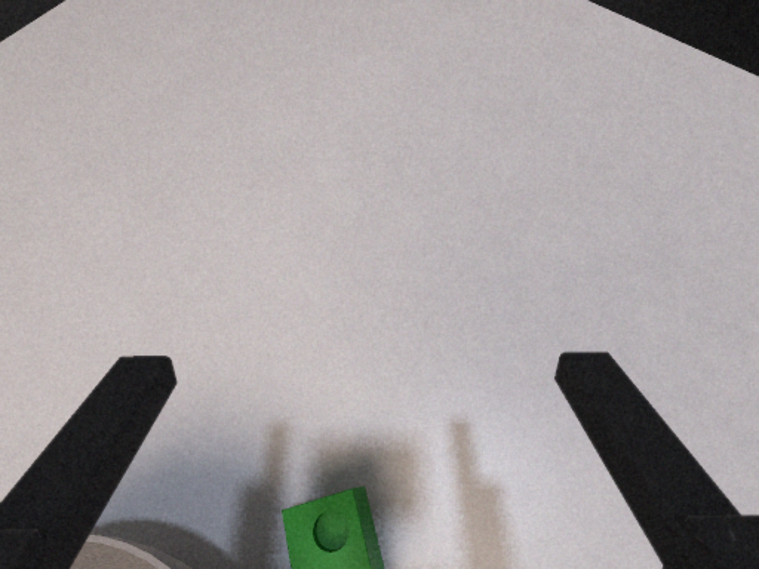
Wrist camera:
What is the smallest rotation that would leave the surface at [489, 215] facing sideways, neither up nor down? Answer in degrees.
90

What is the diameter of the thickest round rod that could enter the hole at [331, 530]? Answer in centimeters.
2.1

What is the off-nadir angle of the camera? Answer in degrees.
24

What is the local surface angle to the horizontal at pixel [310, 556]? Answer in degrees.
0

